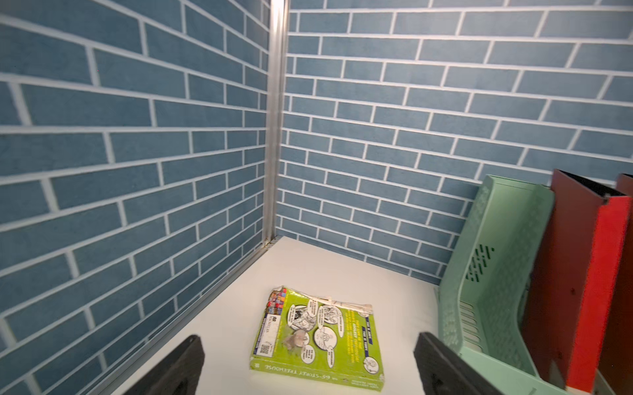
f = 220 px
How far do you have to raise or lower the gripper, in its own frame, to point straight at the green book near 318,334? Go 0.238 m down.
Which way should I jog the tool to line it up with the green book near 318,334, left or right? Right, that's it.
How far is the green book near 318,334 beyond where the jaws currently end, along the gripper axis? 0.171 m in the pointing direction.
